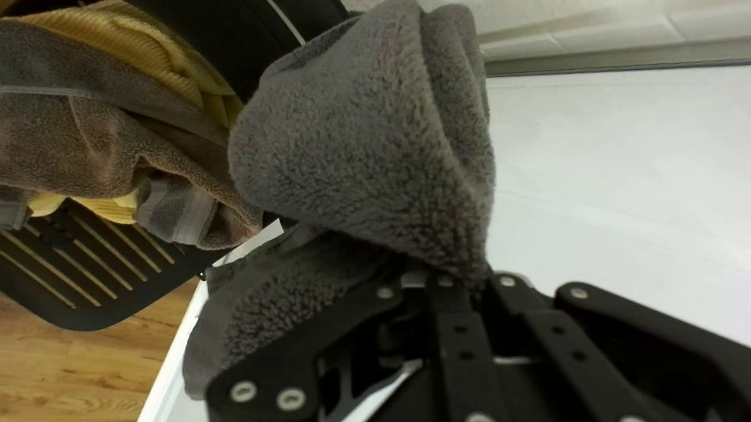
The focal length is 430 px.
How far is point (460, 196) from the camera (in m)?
0.120
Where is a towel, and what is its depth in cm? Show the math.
Position in the image: (84, 106)
Edges: (106, 198), (145, 74)
Size in the image = √((145 − 106)² + (198 − 74)²) = 130 px
Actual size ≈ 15.7 cm
Depth = focal length × actual size / size in the image = 430 × 15.7 / 130 = 51.9 cm
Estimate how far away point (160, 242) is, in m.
0.733
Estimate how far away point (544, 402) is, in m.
0.085
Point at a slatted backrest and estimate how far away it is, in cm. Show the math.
Position in the image: (87, 268)
Edges: (85, 330), (119, 224)
Size in the image = √((119 − 85)² + (330 − 224)²) = 111 px
Actual size ≈ 18.3 cm
Depth = focal length × actual size / size in the image = 430 × 18.3 / 111 = 70.9 cm
